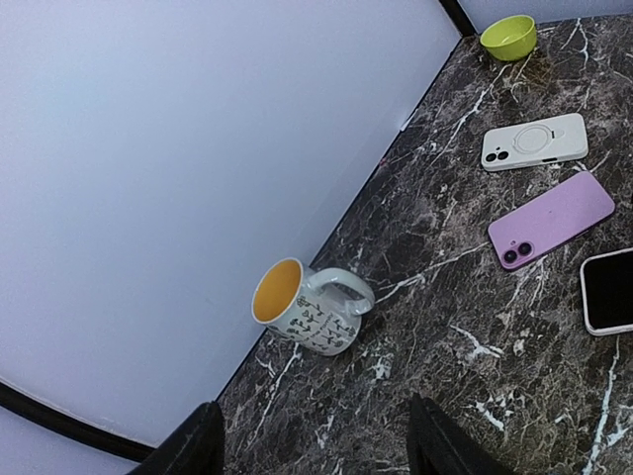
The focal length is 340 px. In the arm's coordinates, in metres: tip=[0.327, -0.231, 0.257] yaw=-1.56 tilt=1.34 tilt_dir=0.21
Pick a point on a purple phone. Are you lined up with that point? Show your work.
Purple phone: pixel (579, 203)
Spot straight below the gripper: (504, 461)
Error right in the picture ≈ 0.174 m
Error up in the picture ≈ 0.200 m
Picture right, in the arm's axes = (cos(yaw), sin(yaw)) = (cos(-1.56), sin(-1.56)) = (0.011, -1.000)
Picture up, in the arm's axes = (-sin(yaw), cos(yaw)) = (1.000, 0.011)
Move = error right × picture right + error up × picture up = 0.174 × (0.011, -1.000) + 0.200 × (1.000, 0.011) = (0.202, -0.172) m
Goal = tip + move = (0.327, -0.231) + (0.202, -0.172) = (0.529, -0.403) m
Distance to move = √(0.202² + (-0.172)²) = 0.265 m
Lined up (within 0.02 m)? 0.265 ≥ 0.02, so no
